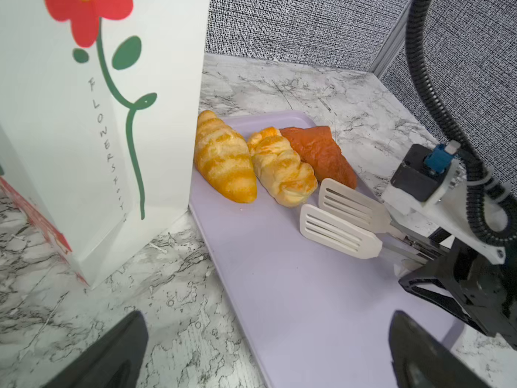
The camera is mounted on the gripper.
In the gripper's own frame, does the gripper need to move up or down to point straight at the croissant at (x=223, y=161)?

Move the gripper down.

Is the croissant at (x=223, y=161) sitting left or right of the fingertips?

I'd say left.

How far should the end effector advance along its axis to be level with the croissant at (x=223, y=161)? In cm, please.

Looks like 20.9 cm.

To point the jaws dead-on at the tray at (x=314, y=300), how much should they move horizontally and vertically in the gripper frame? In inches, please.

It's 2.2 in right and 5.4 in down in the gripper's frame.

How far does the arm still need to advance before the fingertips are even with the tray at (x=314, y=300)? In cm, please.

About 12.4 cm.

